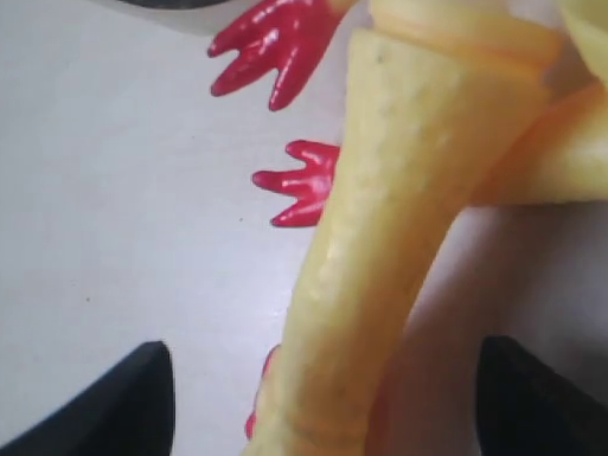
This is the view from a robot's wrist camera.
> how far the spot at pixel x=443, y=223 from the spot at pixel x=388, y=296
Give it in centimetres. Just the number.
1.9
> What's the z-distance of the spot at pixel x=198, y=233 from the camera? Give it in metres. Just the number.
0.220
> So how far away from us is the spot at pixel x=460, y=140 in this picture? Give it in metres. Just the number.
0.102
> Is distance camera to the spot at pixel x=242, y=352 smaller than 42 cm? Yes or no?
yes
